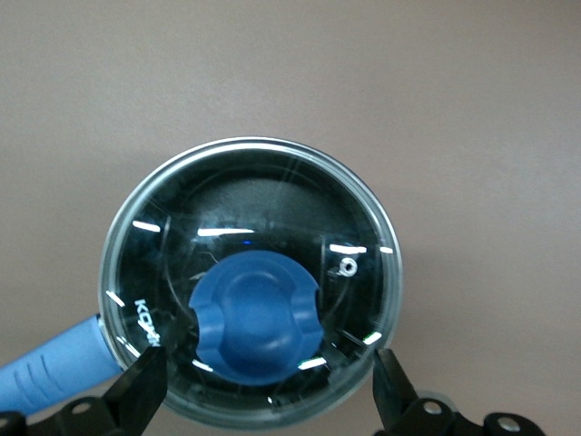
> Tell me the distance from the camera to the spot at pixel (x=133, y=44).
1) 25.5 centimetres 2) 12.1 centimetres 3) 17.6 centimetres 4) 37.1 centimetres
1
> Tell me the distance from the camera to the spot at pixel (x=90, y=41).
1) 7.6 centimetres 2) 13.8 centimetres 3) 25.2 centimetres 4) 45.9 centimetres
3
> Tell me the distance from the camera to the spot at pixel (x=509, y=417).
1) 9.7 centimetres 2) 5.5 centimetres 3) 3.1 centimetres
1
> Tell me the distance from the camera to the spot at pixel (x=369, y=81).
1) 27.6 centimetres 2) 54.5 centimetres
1
> Tell me the distance from the camera to the spot at pixel (x=165, y=275).
1) 13.0 centimetres 2) 22.7 centimetres 3) 39.4 centimetres
2
> Tell me the distance from the camera to the spot at pixel (x=201, y=166).
1) 20.1 centimetres 2) 10.0 centimetres 3) 5.0 centimetres
1
